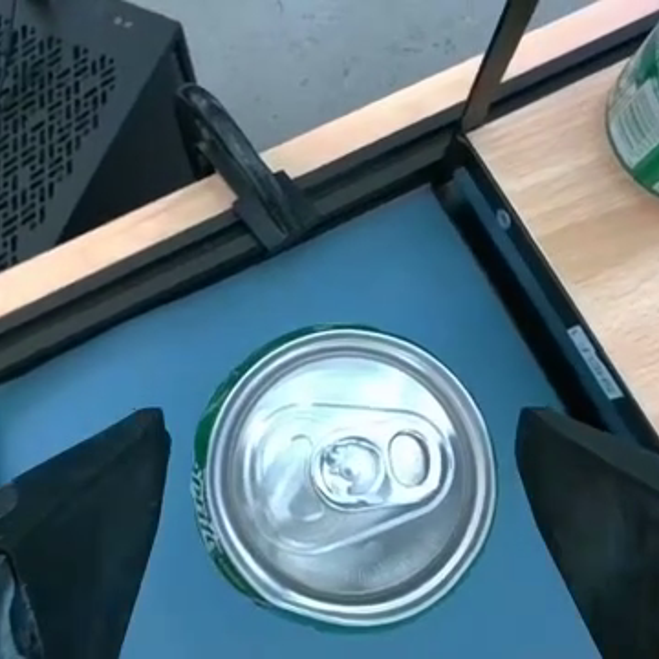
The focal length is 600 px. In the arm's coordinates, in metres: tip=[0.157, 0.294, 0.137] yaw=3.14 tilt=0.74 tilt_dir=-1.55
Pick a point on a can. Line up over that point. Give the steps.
Can: pixel (350, 475)
Spot straight below the gripper: (341, 440)
Gap right in the picture ≈ 0.001 m
Gap up in the picture ≈ -0.007 m
Picture right, in the arm's axes = (cos(yaw), sin(yaw)) = (cos(3.14), sin(3.14)) = (-1.000, 0.002)
Picture up, in the arm's axes = (-sin(yaw), cos(yaw)) = (-0.002, -1.000)
Move = gap right · picture right + gap up · picture up = 0.001 · (-1.000, 0.002) + (-0.007) · (-0.002, -1.000) = (-0.001, 0.007) m
New position = tip + move = (0.157, 0.294) + (-0.001, 0.007) = (0.156, 0.301) m
Length of the move = √((-0.001)² + 0.007²) = 0.007 m
Lined up to begin with (within 0.02 m)? 0.007 < 0.02, so yes
